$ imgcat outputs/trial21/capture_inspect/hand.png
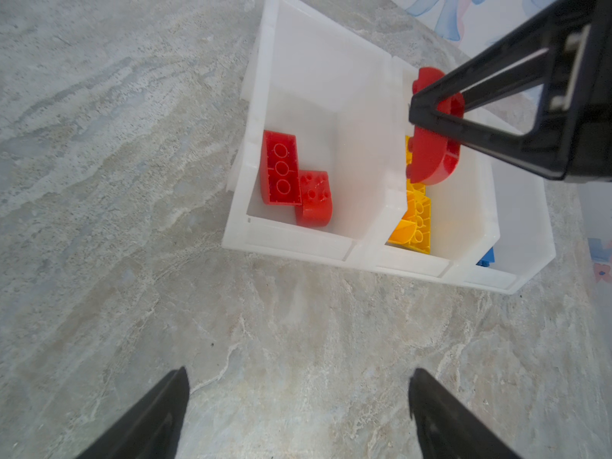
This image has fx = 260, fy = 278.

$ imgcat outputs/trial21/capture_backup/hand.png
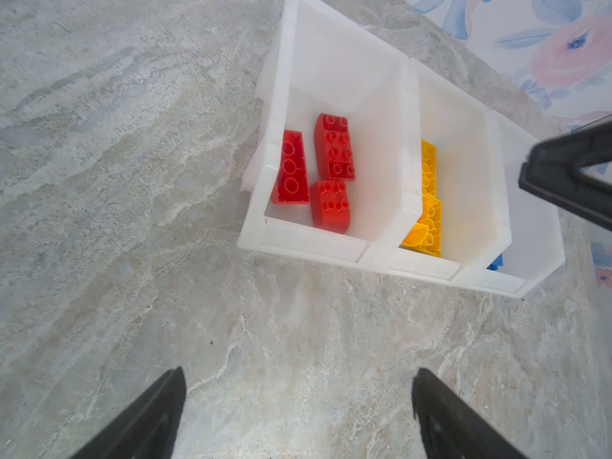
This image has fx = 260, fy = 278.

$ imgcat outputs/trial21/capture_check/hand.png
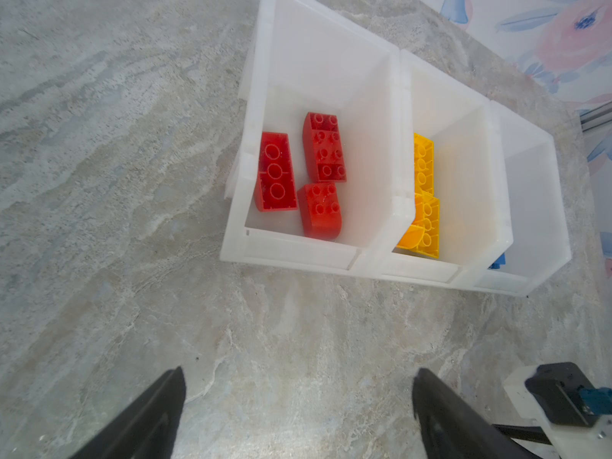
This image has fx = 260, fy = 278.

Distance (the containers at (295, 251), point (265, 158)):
7.9 centimeters
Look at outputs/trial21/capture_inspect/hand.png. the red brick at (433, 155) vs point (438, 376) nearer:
the red brick at (433, 155)
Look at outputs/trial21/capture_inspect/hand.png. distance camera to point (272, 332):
21.9 centimeters
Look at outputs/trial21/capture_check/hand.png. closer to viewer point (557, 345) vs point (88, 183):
point (88, 183)
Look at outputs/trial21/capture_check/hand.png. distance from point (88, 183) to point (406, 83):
25.5 centimeters
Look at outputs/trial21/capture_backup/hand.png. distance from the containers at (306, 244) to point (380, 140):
11.4 centimeters
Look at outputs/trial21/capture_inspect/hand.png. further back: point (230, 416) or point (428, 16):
point (428, 16)
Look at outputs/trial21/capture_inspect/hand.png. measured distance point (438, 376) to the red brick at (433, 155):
24.1 centimeters
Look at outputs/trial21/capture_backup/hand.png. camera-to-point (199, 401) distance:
18.2 centimeters
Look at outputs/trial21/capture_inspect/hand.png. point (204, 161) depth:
22.4 centimeters
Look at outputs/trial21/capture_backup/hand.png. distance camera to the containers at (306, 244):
20.3 centimeters
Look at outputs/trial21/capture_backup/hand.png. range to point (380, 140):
23.8 centimeters
